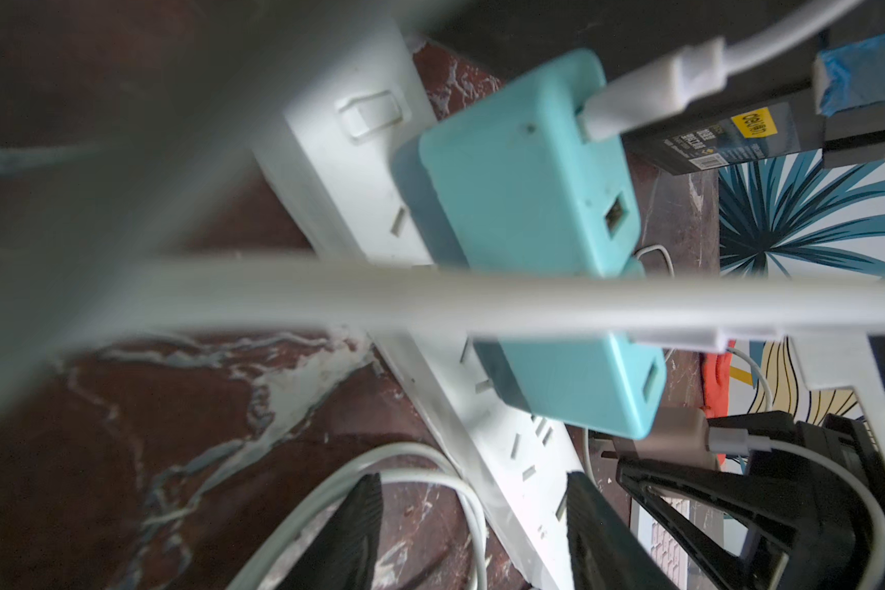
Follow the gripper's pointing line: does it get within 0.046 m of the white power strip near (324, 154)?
no
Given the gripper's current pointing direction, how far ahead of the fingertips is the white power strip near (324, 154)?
0.7 in in the pointing direction.
